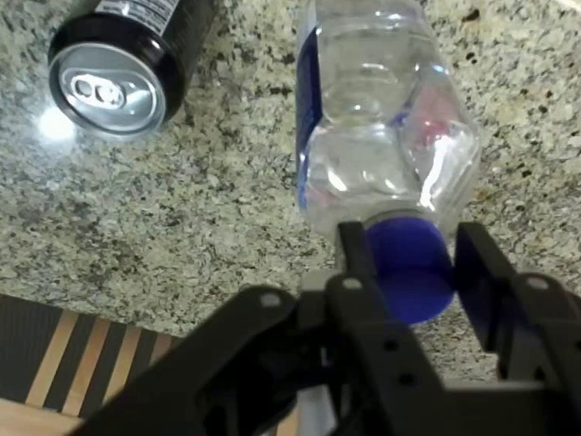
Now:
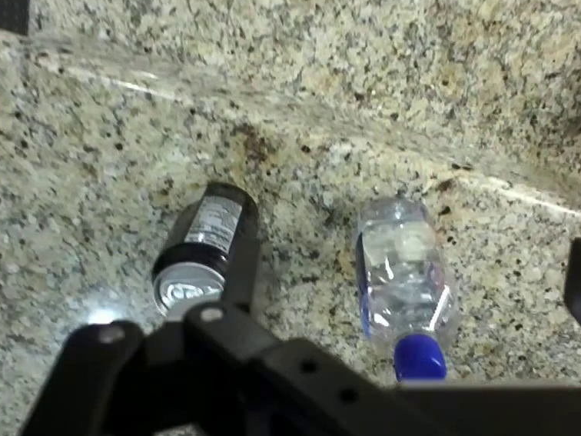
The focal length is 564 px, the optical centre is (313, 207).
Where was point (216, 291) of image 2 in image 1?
[143, 92]
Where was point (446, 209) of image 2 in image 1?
[475, 13]
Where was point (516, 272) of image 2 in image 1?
[542, 108]
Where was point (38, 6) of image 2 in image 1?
out of view
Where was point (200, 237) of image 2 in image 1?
[123, 8]
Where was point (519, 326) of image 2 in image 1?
[527, 173]
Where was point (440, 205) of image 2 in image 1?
[468, 7]
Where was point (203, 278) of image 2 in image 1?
[122, 70]
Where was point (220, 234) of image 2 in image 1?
[152, 7]
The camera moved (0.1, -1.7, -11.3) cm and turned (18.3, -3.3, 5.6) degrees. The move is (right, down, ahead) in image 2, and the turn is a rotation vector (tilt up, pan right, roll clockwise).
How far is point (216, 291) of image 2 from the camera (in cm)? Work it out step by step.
Same point in image 1: (143, 92)
Lens distortion: small
Corrected for the turn = (143, 92) rotated by (-18.3, 3.3, -5.6) degrees = (178, 289)
Shift in x = 178 − 216 = -38 px
Pixels from centre = 178 − 313 = -135 px
Depth = (focal length × move right − pixels from centre × move ahead) / shift = (564 × 0.1 − (-135) × (-11.3)) / (-38) = (56.4 − 1525.5) / (-38) = -1469.1 / (-38) = 38.7 cm
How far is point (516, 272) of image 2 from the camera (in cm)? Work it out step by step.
Same point in image 1: (542, 108)
Lens distortion: small
Corrected for the turn = (542, 108) rotated by (-18.3, 3.3, -5.6) degrees = (576, 265)
Shift in x = 576 − 516 = 60 px
Pixels from centre = 576 − 313 = 263 px
Depth = (focal length × move right − pixels from centre × move ahead) / shift = (564 × 0.1 − 263 × (-11.3)) / 60 = (56.4 − (-2971.9)) / 60 = 3028.3 / 60 = 50.5 cm
